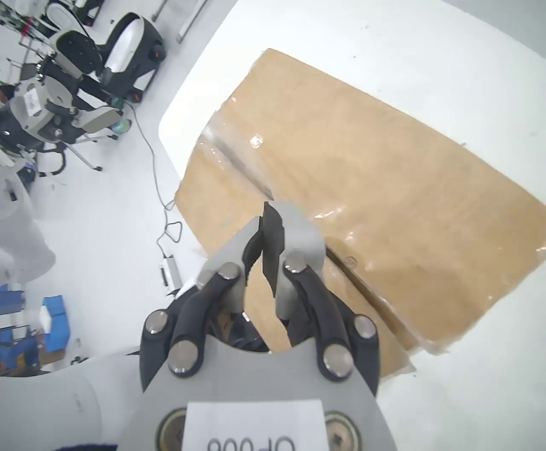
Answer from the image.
If you stretched a string from the point at (259, 118) straight to the point at (454, 318), how long would it be? Report lengths in cm. Round it.
24
please estimate depth for the point at (316, 109)
Report lengths in cm. Round it.
19
What's the z-distance of the point at (454, 318) from the camera? Report lengths in cm. Round it.
12
Give me the depth of the point at (259, 118). Report lengths in cm. Round it.
22
So how far away from us is the point at (317, 34) in this picture? Report lengths in cm. Round it.
36
Can you tell me whether the point at (352, 184) or the point at (75, 137) is closer to the camera?
point at (352, 184)
Give an estimate of the distance between the point at (317, 34) and the point at (351, 82). Report lengths in cm. Round it.
13
how far is the point at (352, 184) from the point at (75, 137) in real life
Report lengths in cm. Round it.
31
